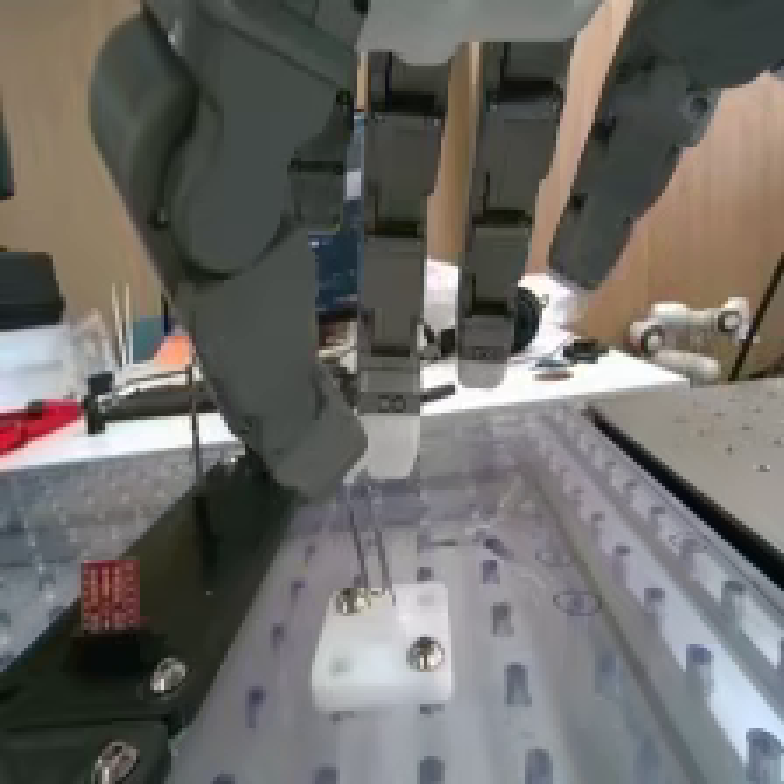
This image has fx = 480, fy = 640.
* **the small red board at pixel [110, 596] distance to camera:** 15.4 centimetres
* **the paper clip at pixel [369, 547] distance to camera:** 20.8 centimetres
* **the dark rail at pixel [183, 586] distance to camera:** 18.3 centimetres
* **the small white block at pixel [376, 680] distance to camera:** 13.0 centimetres
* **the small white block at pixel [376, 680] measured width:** 3.9 centimetres
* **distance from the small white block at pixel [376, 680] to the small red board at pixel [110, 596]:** 9.1 centimetres
